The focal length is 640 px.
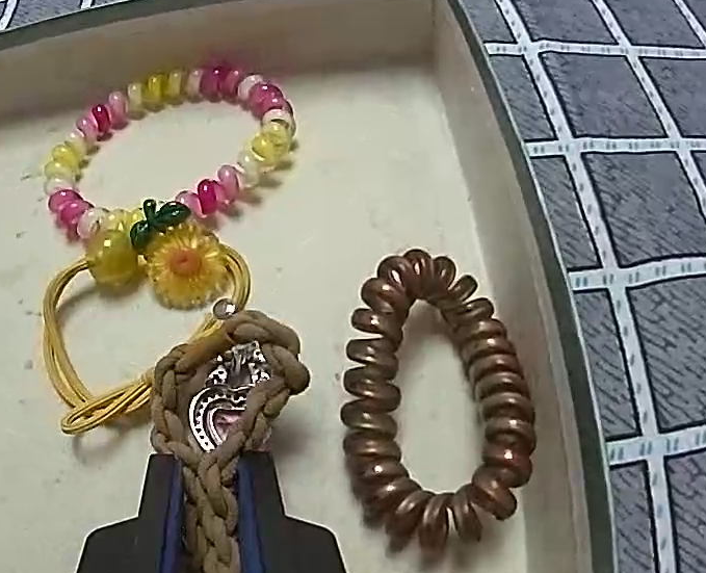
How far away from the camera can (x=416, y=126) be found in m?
0.177

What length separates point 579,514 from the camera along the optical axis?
0.101 meters

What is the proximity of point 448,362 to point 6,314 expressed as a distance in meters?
0.112

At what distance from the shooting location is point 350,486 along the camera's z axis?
12.8 cm

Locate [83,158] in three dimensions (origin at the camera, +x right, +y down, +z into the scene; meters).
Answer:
(-0.078, -0.039, 0.175)

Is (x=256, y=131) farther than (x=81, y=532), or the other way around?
(x=256, y=131)

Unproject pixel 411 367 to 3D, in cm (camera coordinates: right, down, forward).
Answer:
(1.3, 1.8, 14.1)

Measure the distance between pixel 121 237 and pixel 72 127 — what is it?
0.197ft

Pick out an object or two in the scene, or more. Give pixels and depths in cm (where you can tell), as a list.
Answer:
- sunflower (186, 261): 14.6 cm
- silver heart charm (228, 417): 12.3 cm
- brown spiral hair tie (498, 386)
- tray (514, 188): 13.3 cm
- braided tan bracelet (212, 542)
- pink-and-yellow bead bracelet (275, 121)

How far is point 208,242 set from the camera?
0.148m

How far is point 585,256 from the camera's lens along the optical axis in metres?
0.157

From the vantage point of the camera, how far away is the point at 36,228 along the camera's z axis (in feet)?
0.533

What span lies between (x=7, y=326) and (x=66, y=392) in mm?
29

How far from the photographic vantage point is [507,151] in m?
0.135

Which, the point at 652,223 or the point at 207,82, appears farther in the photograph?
the point at 207,82

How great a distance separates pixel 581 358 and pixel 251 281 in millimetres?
80

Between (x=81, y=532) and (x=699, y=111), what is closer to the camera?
(x=81, y=532)

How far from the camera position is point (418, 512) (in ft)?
0.376
